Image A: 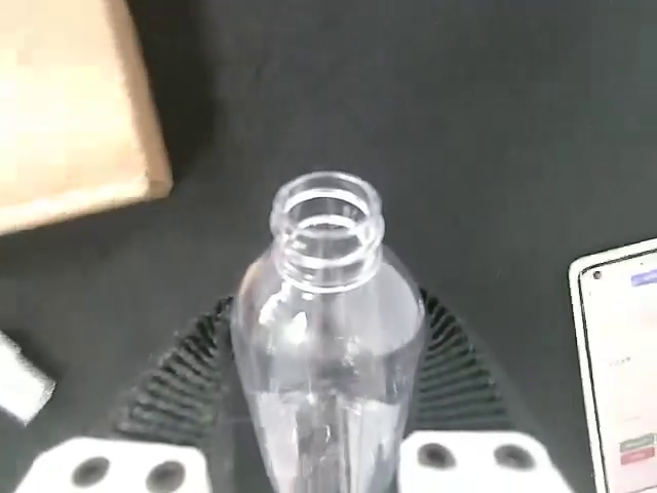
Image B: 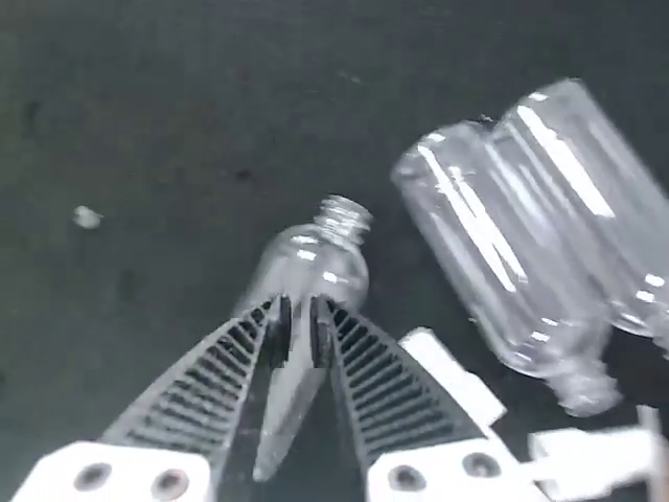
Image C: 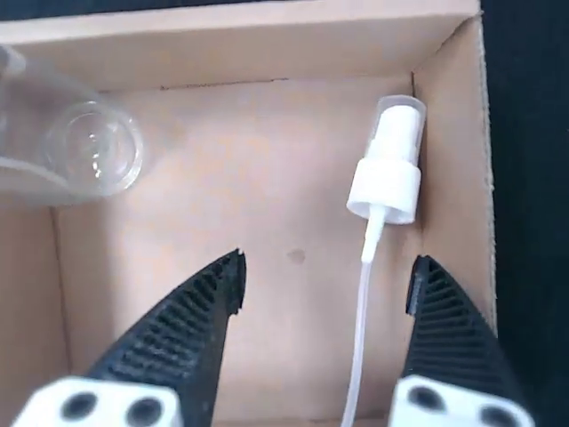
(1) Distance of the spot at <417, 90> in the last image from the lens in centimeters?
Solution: around 15.8 centimeters
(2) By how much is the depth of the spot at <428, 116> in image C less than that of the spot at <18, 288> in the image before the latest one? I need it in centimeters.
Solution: 8.4 centimeters
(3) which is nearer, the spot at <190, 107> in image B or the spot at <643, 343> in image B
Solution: the spot at <643, 343> in image B
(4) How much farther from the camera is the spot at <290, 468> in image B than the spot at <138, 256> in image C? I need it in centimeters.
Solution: 3.7 centimeters
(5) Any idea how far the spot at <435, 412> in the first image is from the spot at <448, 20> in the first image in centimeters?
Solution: around 21.4 centimeters
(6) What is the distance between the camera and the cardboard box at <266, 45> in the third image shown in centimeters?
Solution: around 12.8 centimeters
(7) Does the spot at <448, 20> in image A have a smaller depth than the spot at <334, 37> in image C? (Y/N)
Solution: N
